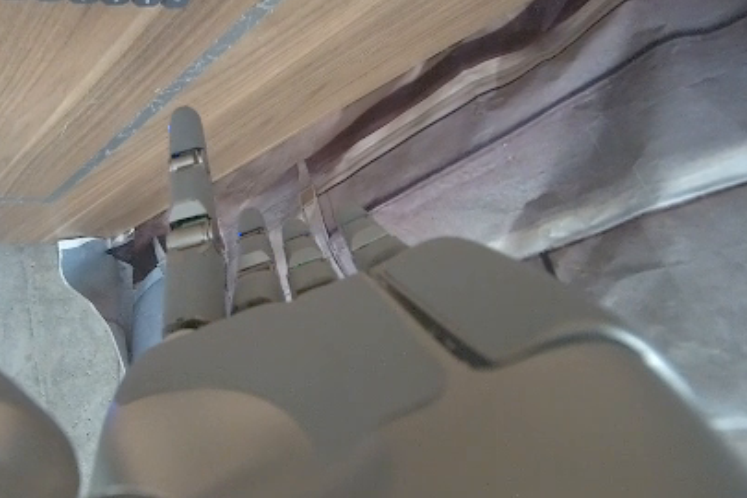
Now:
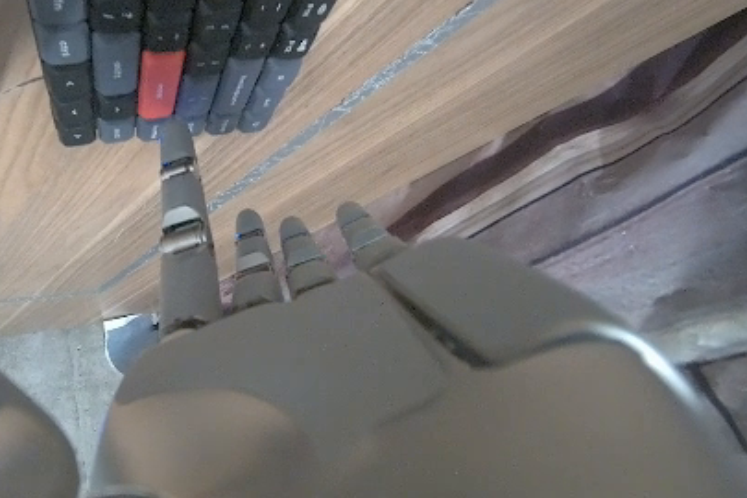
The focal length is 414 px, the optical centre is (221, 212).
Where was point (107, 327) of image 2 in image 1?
[61, 246]
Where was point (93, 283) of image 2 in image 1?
[43, 188]
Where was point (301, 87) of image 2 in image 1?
out of view
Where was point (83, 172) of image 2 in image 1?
[23, 43]
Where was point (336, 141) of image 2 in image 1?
[265, 44]
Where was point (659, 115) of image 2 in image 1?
[545, 45]
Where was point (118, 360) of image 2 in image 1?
[74, 279]
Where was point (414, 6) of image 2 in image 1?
out of view
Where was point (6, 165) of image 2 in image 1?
out of view
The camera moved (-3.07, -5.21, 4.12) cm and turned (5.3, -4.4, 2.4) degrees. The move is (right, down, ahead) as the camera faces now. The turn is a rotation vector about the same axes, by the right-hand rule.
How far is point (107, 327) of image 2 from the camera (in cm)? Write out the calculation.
Same point in image 1: (61, 246)
Lens distortion: small, but non-square pixels can throw off triangulation
Depth by eye ≈ 82.3 cm
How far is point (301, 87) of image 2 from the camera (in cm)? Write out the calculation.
Same point in image 1: out of view, so can't triangulate
Depth by eye ≈ 24.9 cm
